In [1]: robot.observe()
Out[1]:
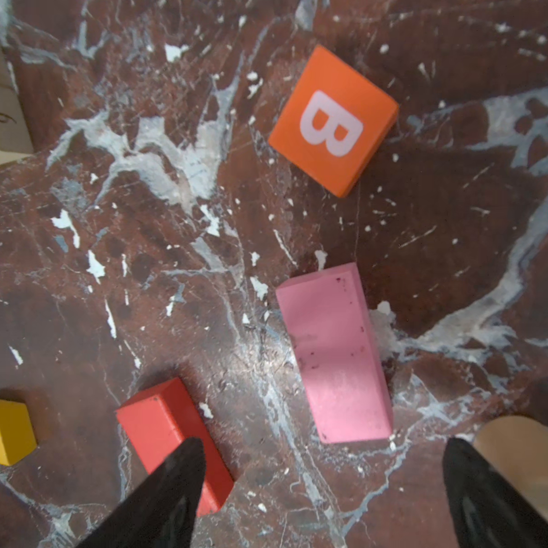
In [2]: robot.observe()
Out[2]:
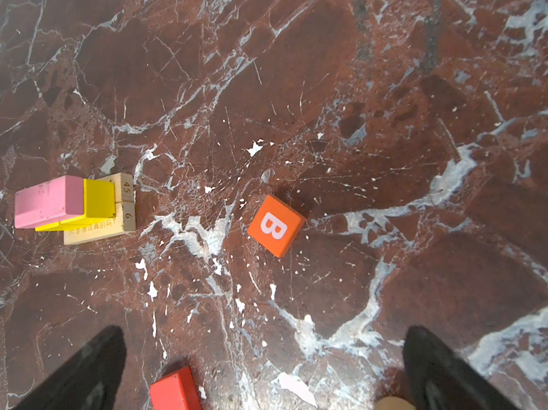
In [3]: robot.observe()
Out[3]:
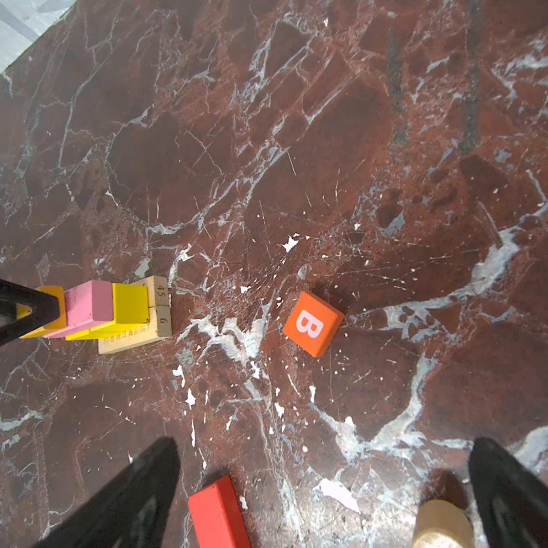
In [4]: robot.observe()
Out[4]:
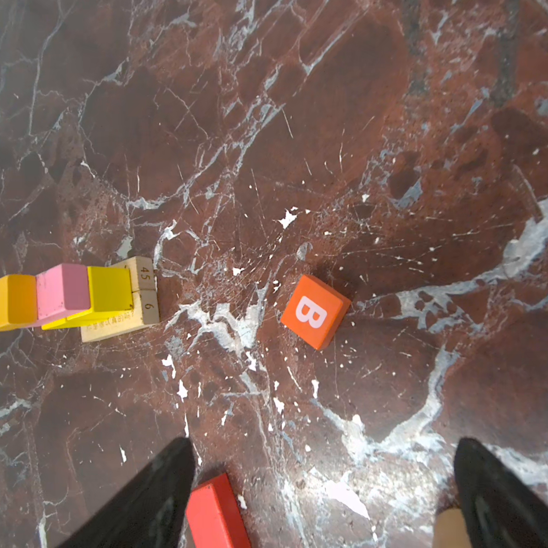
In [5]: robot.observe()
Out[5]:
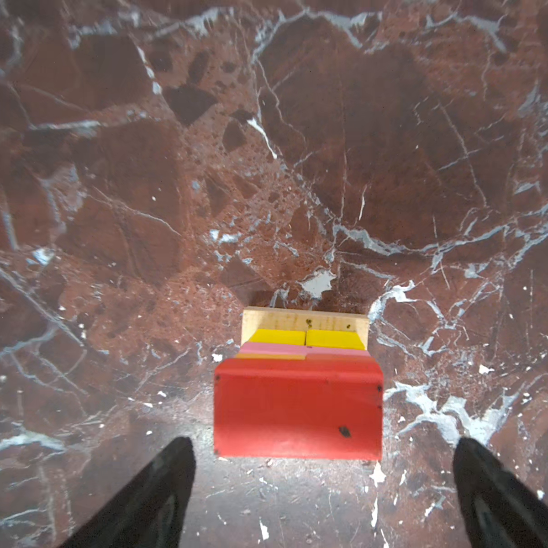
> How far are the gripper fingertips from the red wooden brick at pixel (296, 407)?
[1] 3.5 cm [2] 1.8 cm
[2]
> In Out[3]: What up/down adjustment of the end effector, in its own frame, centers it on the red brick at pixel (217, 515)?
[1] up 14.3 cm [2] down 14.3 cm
[2]
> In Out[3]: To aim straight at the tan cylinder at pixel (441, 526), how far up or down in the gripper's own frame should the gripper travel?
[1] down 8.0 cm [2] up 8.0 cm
[1]
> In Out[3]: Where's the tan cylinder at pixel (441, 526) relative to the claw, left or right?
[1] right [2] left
[1]
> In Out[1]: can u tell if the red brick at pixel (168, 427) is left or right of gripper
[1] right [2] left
[2]
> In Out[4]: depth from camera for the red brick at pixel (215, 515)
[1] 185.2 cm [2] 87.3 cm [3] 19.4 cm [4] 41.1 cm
[3]
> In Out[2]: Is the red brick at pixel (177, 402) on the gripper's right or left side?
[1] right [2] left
[2]
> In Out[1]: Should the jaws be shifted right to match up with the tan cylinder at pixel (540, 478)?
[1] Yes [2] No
[1]
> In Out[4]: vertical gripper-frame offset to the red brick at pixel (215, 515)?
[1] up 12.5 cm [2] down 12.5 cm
[2]
